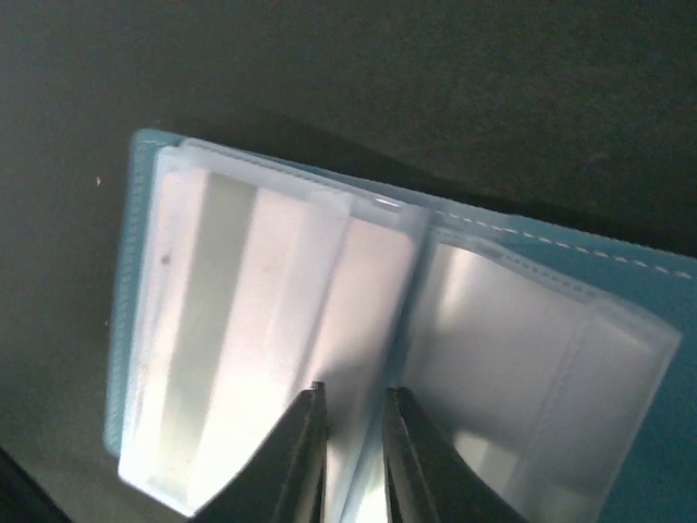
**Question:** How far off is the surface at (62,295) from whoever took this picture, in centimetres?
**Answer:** 16.2 centimetres

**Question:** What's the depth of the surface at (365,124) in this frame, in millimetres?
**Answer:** 99 millimetres

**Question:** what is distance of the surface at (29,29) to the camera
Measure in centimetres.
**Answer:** 15.8 centimetres

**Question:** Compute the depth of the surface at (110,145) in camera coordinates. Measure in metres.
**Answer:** 0.142 metres

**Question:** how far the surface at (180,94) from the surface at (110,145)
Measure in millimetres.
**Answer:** 36 millimetres

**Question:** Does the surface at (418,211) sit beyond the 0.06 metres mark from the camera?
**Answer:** Yes

